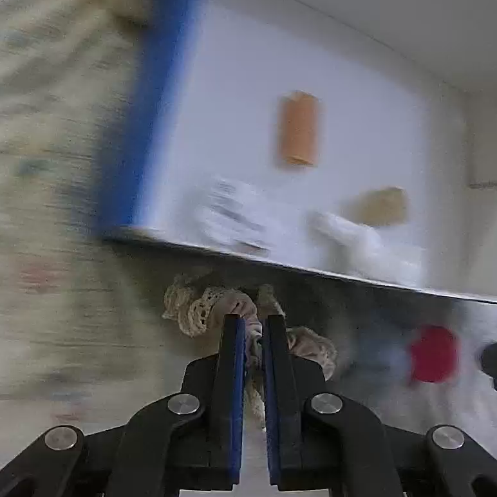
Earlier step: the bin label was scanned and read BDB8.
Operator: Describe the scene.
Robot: A black gripper is at a bunched, lacy, pale fabric item on a patterned cloth. Behind it is a white container with a blue side, holding an orange cylindrical item, a tan piece and some white items. A round red object is off to the right, and much of the image is blurry.
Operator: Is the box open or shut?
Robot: Open
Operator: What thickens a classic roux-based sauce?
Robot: Flour cooked in fat
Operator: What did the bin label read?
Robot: BDB8
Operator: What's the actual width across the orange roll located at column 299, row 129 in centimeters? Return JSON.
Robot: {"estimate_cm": 2.9}
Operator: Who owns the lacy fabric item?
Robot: I can't tell who owns it from the photo.
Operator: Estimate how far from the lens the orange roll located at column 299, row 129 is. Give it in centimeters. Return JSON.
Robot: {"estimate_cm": 26.6}
